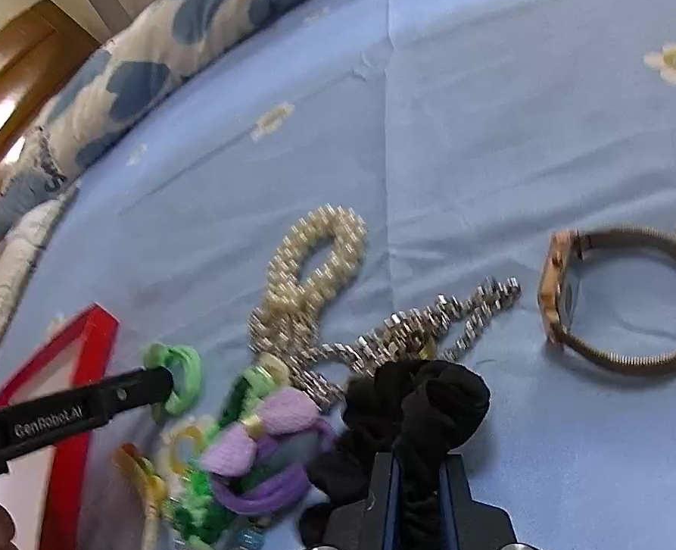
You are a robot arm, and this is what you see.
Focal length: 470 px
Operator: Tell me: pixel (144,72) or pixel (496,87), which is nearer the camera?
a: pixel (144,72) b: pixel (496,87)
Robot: b
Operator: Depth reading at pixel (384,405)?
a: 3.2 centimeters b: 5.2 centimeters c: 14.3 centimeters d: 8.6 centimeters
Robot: c
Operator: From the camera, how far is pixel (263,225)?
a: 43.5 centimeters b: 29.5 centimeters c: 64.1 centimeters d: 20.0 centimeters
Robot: b
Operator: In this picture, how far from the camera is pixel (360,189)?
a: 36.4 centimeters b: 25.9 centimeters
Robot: b
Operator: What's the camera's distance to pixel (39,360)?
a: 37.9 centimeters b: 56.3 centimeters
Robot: a
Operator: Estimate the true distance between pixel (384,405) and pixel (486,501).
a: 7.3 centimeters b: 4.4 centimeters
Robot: b
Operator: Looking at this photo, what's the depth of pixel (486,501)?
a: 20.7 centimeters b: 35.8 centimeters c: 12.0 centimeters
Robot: c
